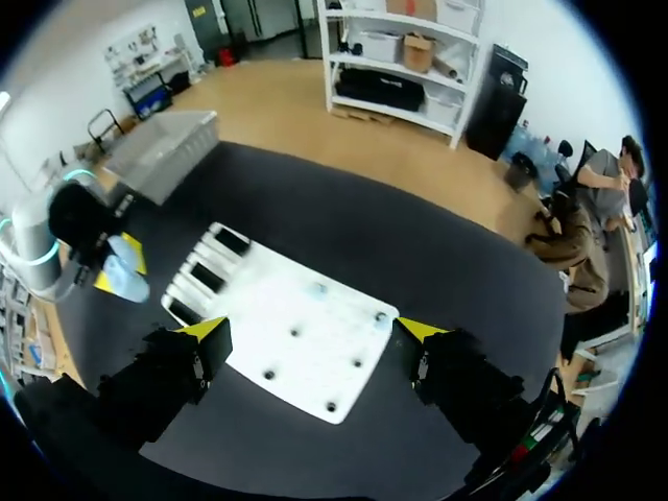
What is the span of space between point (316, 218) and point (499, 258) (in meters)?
0.306

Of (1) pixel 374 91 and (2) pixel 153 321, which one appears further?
(1) pixel 374 91

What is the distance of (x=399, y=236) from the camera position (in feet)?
0.987

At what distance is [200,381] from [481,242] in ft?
1.252

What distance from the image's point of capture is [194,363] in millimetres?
66

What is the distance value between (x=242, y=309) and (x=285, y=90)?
262.9 cm

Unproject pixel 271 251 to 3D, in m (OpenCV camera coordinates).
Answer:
(-0.065, 0.010, 0.296)

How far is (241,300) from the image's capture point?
26.4cm

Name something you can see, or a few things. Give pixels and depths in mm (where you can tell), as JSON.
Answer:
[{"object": "box", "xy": [162, 151]}, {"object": "board", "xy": [297, 312], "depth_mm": 255}]

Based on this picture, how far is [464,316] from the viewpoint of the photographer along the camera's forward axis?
0.782 feet

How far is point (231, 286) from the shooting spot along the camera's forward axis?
0.274 metres

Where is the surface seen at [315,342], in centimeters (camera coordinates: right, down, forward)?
(-0.4, 11.4, 23.7)

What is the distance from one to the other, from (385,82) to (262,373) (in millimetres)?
1995

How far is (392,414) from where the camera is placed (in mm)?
192

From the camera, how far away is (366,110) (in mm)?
1704

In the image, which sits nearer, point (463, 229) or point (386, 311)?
point (386, 311)

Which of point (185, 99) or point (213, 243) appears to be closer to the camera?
point (213, 243)

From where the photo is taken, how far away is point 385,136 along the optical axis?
157.1cm
